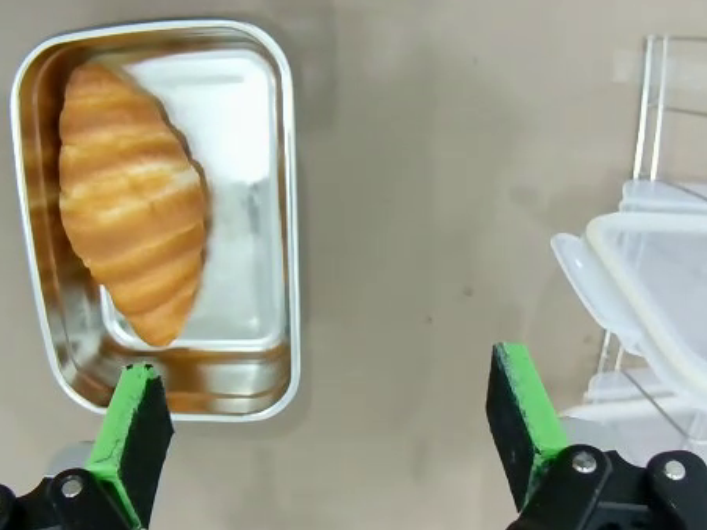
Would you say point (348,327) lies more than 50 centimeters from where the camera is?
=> no
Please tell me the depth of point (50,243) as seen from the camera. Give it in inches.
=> 10 inches
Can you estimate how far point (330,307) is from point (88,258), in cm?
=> 13 centimeters
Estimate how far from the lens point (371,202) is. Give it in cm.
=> 29 centimeters
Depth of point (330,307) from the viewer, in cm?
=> 30 centimeters
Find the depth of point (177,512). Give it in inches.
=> 14 inches
